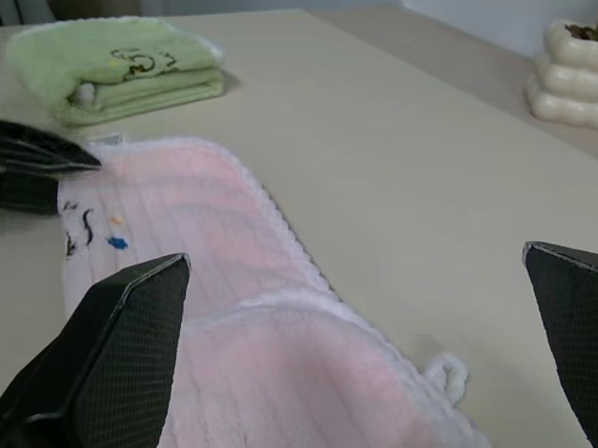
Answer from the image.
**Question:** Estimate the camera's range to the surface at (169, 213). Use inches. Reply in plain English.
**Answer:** The camera is 11.7 in from the surface at (169, 213).

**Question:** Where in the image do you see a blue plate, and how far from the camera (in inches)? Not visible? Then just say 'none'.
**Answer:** none

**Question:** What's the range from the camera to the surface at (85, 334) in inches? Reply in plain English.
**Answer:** The surface at (85, 334) sits about 2.6 in away.

